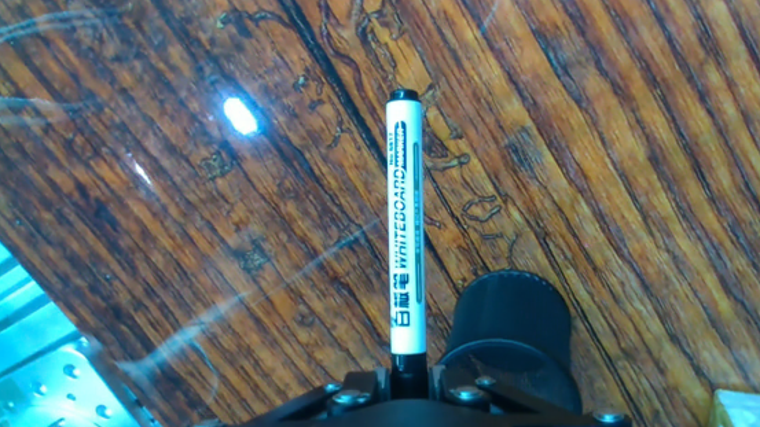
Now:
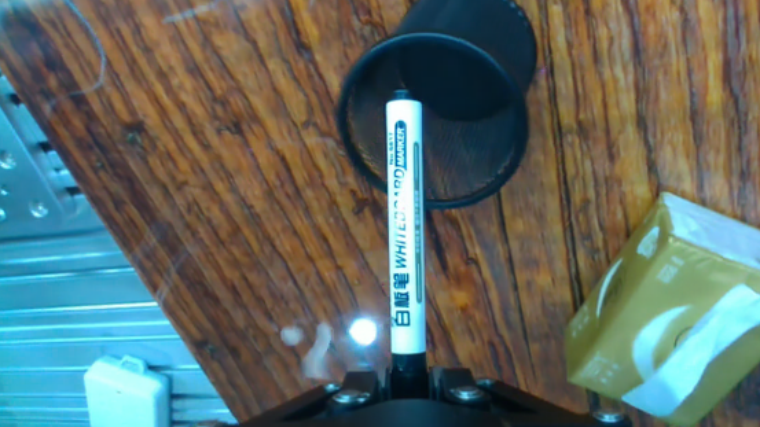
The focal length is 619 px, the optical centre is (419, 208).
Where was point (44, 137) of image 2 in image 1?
out of view
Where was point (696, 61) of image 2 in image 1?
[696, 283]
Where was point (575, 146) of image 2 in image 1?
[626, 369]
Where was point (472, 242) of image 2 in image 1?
out of view
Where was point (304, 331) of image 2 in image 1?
out of view
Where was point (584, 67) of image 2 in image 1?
[609, 308]
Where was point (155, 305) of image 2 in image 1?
out of view
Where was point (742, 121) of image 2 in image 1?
[756, 318]
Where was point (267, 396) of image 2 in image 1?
out of view
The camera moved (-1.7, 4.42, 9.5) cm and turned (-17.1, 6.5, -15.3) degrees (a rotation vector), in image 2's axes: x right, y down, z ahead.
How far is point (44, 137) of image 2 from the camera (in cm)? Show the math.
In image 1: out of view, so can't triangulate
Depth ≈ 47.3 cm
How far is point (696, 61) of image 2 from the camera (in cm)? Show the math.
In image 1: (696, 283)
Lens distortion: small
Without the rotation = (696, 283) rotated by (17.1, -6.5, 15.3) degrees = (610, 158)
Parallax in y = 158 - 61 = 97 px
Pixels from centre = 158 - 208 = -50 px
Depth = (focal length * move down - pixels from centre * move ahead) / parallax = (619 * 4.42 - (-50) * 9.5) / 97 = (2735.98 - (-475)) / 97 = 3210.98 / 97 = 33.1 cm
